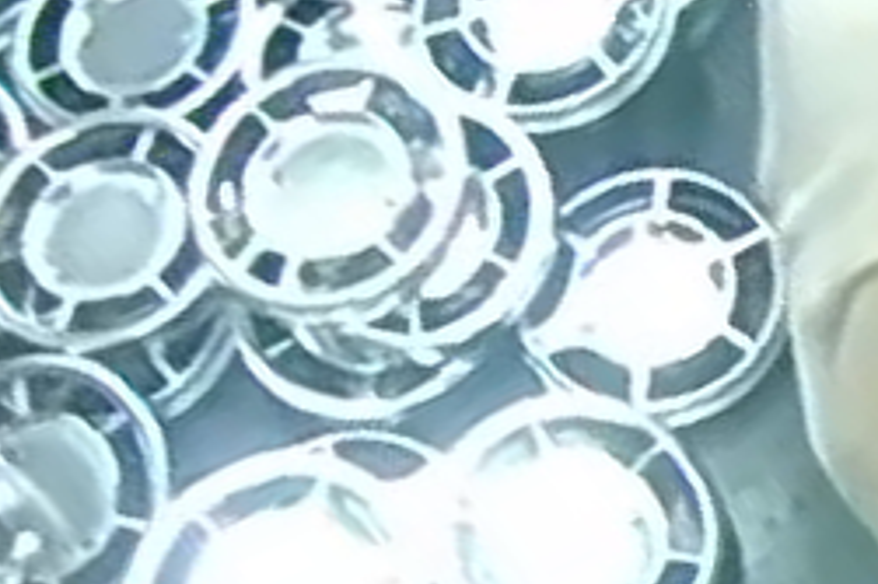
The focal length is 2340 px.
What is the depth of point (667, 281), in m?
0.326
